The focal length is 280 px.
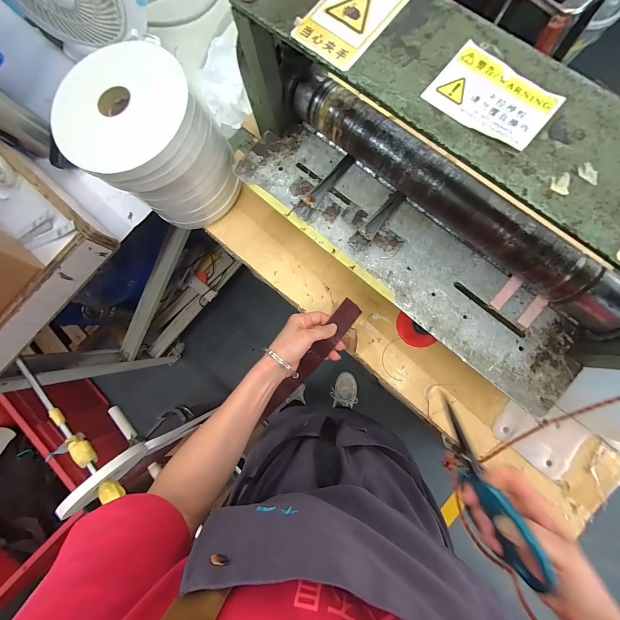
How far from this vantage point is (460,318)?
1.144 ft

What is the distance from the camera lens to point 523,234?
0.298m

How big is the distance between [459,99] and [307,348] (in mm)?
291

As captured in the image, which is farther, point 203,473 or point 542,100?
point 203,473

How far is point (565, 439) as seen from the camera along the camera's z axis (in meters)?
0.398

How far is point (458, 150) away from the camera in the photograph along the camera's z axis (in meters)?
0.217

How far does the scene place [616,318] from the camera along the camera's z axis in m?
0.285

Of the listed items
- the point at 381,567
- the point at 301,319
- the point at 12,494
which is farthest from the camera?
the point at 12,494

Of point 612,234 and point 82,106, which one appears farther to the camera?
point 82,106

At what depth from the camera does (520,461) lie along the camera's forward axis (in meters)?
0.404

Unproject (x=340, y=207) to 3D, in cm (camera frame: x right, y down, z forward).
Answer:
(4.2, -14.2, 38.0)

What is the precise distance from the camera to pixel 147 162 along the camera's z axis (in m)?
0.316

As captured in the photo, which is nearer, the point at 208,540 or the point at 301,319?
the point at 208,540

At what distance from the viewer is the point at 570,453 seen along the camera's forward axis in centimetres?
39.3

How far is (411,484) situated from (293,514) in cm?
24.4

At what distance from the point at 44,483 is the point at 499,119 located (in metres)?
1.799

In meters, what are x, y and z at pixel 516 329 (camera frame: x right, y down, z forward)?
(0.256, 0.024, 0.341)

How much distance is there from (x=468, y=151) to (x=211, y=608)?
357 millimetres

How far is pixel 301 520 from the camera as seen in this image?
0.788ft

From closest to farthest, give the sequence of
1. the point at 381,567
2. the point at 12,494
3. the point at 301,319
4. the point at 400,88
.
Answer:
the point at 381,567 → the point at 400,88 → the point at 301,319 → the point at 12,494

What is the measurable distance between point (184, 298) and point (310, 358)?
0.804 meters

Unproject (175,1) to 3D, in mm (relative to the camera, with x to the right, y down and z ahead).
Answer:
(-316, -728, 650)

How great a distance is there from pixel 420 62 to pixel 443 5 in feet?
0.185
